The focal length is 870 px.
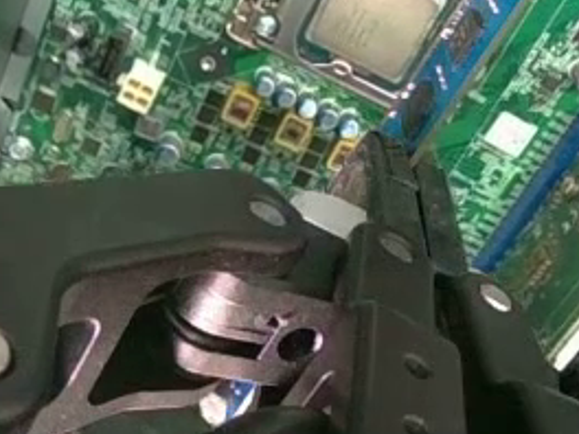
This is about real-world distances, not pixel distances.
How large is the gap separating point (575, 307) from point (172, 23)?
0.144m

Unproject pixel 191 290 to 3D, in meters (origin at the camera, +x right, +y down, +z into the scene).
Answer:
(-0.013, 0.010, 0.113)

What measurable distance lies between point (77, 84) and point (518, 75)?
0.452 ft

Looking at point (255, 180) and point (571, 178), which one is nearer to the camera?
point (255, 180)

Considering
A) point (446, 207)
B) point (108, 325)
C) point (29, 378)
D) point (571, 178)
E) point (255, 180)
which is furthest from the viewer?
point (571, 178)

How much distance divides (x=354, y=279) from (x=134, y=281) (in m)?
0.032

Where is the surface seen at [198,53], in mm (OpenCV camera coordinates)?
(-28, -50, 271)

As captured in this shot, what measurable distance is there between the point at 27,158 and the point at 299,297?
0.647 feet

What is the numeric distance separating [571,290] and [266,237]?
0.142 metres

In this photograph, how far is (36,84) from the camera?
0.280m

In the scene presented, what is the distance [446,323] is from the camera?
0.127 meters

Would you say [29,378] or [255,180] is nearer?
[29,378]

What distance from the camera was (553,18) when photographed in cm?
25.6

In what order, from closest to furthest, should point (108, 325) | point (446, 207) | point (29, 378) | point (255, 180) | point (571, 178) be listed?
point (29, 378) → point (108, 325) → point (255, 180) → point (446, 207) → point (571, 178)

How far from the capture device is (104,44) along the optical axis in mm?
271

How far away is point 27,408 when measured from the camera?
73 millimetres

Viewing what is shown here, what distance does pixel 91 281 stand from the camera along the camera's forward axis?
0.304ft

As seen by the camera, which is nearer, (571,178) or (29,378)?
(29,378)

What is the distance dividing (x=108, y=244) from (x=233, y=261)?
0.78 inches

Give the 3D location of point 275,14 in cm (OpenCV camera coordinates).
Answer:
(-0.4, -5.9, 25.8)

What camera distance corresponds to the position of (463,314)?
0.127m

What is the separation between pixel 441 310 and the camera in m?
0.130

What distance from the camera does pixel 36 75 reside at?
0.914 feet
